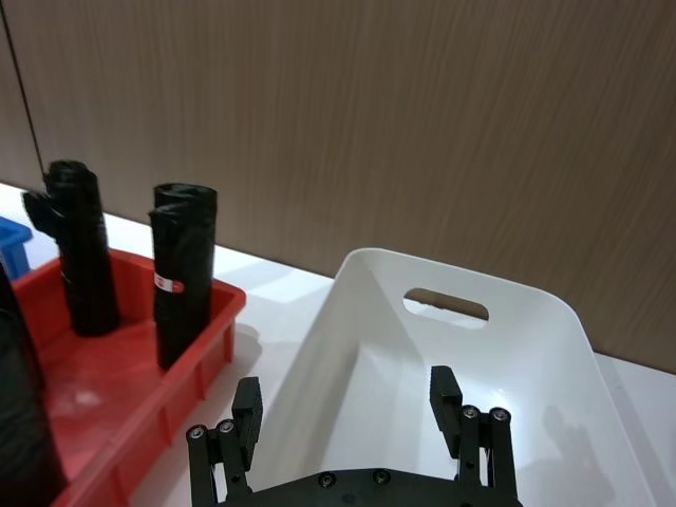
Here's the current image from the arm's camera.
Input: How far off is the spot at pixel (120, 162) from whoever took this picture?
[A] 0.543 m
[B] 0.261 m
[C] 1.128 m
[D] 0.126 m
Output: [A] 0.543 m
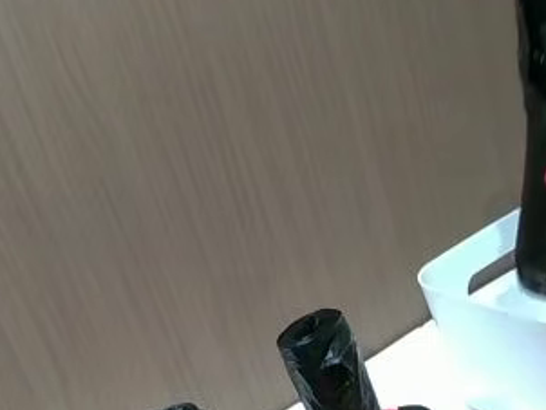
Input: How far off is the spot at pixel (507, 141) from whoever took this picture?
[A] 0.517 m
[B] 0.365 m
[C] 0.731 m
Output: [C] 0.731 m
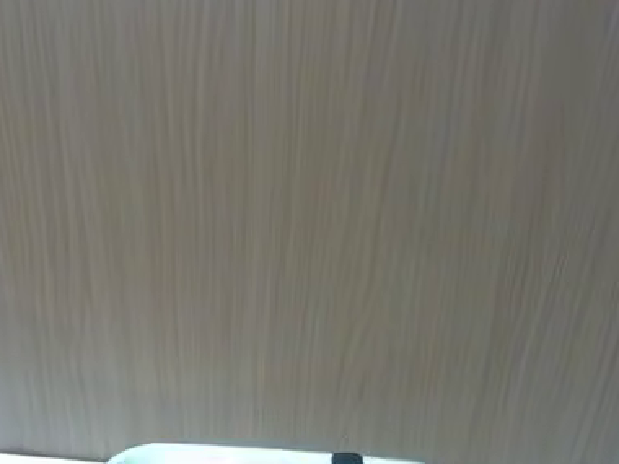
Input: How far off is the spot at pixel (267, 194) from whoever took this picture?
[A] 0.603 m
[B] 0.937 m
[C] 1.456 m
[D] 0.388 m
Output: [D] 0.388 m
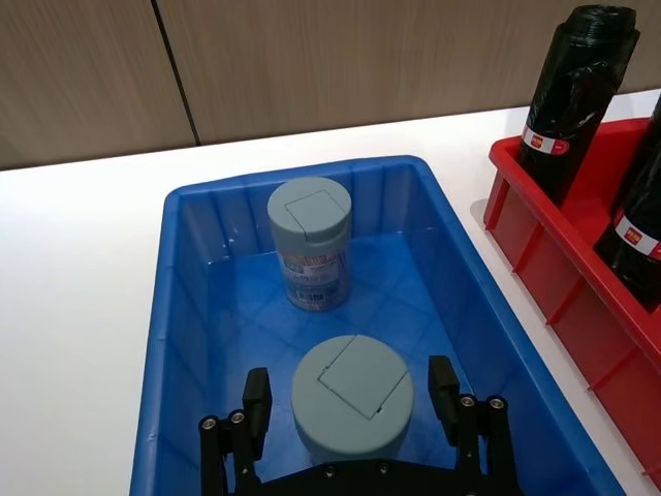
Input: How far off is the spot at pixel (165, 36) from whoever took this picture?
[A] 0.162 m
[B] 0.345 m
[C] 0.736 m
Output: [B] 0.345 m
